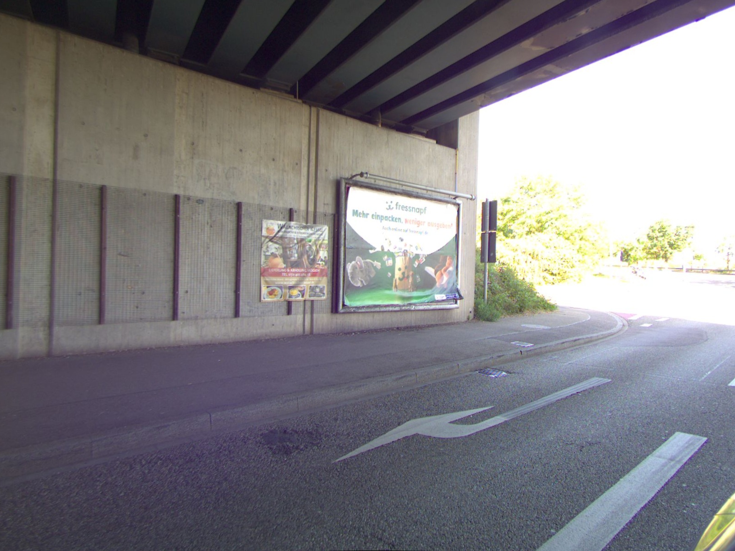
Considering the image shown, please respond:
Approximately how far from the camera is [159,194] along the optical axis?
7.41 m

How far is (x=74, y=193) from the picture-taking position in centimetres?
668

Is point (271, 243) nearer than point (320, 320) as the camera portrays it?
Yes

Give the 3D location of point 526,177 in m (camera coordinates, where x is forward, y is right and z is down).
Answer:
(62.36, 22.04, -13.12)

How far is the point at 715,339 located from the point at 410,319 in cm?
739

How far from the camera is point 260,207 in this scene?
850 centimetres

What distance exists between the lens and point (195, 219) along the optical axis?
776 centimetres

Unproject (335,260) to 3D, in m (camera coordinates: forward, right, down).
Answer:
(9.54, -0.67, -0.31)

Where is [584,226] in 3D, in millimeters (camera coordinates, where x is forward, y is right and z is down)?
(53274, 25648, -5560)

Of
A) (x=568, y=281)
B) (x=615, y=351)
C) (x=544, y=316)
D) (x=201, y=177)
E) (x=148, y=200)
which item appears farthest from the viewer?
(x=568, y=281)

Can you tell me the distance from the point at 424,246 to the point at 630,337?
5.63m

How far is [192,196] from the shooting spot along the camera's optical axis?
7.72 meters

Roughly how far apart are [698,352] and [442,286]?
17.9ft

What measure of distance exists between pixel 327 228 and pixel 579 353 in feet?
18.2

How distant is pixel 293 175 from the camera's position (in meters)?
8.90

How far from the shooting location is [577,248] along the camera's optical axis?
4989cm

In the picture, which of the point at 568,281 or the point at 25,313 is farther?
the point at 568,281

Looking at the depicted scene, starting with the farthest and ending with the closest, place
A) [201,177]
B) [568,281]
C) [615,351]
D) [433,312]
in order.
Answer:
[568,281] → [433,312] → [615,351] → [201,177]

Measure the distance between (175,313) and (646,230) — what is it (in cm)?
6591

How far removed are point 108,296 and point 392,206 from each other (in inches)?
233

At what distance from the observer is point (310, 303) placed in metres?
9.30

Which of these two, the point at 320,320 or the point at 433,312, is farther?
the point at 433,312

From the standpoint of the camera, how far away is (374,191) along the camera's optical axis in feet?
33.1
